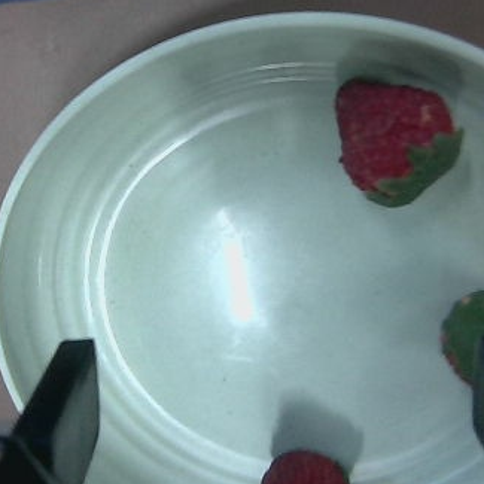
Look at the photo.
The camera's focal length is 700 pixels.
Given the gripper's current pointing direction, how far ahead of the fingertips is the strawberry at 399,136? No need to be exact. 3 centimeters.
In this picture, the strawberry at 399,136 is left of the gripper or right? Right for the strawberry at 399,136.
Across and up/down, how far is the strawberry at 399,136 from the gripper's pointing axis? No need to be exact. Move the gripper 3 centimeters right and 5 centimeters up.
